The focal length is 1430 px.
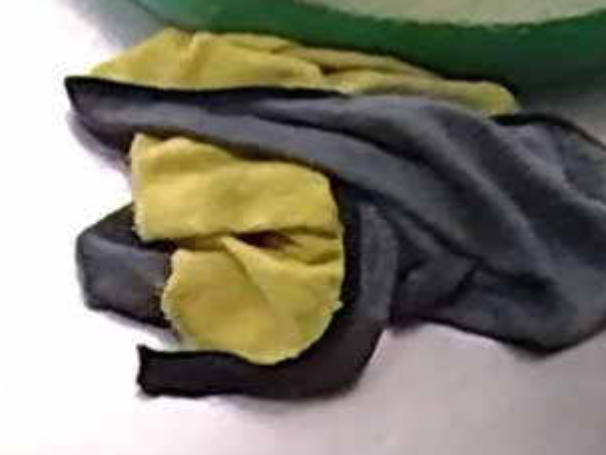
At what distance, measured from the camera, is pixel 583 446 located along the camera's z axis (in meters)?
0.600

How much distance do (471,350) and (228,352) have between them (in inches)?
4.14

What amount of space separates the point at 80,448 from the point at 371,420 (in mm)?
118

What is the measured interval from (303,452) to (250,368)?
39mm

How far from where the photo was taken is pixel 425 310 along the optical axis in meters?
0.597

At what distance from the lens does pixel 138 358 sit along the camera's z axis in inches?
22.97

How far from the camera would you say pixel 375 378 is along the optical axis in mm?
598

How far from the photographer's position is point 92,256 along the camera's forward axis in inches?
22.88

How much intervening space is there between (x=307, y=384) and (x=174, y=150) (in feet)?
0.367

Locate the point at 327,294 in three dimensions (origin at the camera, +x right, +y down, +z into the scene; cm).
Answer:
(1.0, 2.7, 57.3)

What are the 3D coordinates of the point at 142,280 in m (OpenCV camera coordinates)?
(-0.065, 0.022, 0.579)

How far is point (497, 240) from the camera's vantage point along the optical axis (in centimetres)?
59.8

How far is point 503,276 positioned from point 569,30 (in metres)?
0.137

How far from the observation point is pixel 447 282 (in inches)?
23.30

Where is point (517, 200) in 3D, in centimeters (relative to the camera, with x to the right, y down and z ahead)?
(8.7, -1.1, 60.1)

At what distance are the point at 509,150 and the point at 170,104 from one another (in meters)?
0.143

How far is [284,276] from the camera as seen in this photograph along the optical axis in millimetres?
577

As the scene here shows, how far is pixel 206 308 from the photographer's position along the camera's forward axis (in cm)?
57.8
